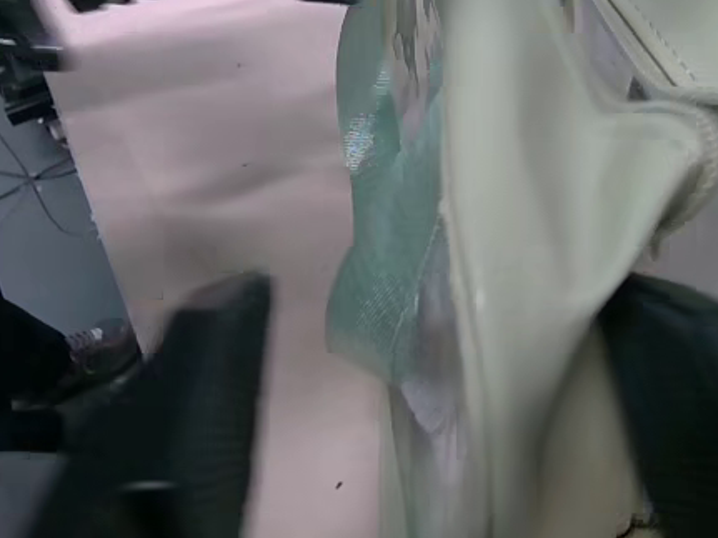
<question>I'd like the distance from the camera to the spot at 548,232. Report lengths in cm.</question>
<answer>around 8.1 cm</answer>
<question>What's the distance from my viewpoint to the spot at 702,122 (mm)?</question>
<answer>around 88 mm</answer>
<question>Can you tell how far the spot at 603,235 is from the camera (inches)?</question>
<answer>around 3.3 in</answer>
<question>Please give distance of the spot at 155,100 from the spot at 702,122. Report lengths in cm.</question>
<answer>around 32.8 cm</answer>
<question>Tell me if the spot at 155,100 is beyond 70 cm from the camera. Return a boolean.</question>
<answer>false</answer>
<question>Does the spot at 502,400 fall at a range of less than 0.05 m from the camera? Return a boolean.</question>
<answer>false</answer>
